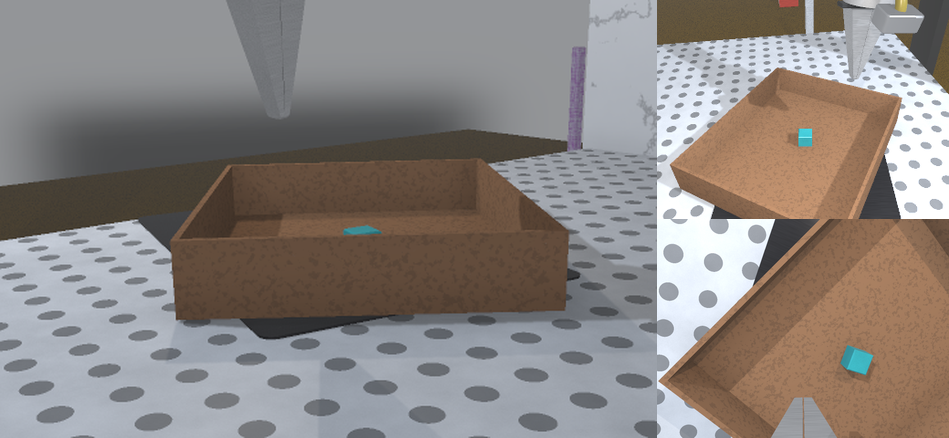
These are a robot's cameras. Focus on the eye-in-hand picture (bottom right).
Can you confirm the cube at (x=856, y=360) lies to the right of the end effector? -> yes
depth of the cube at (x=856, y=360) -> I'd estimate 8.7 inches.
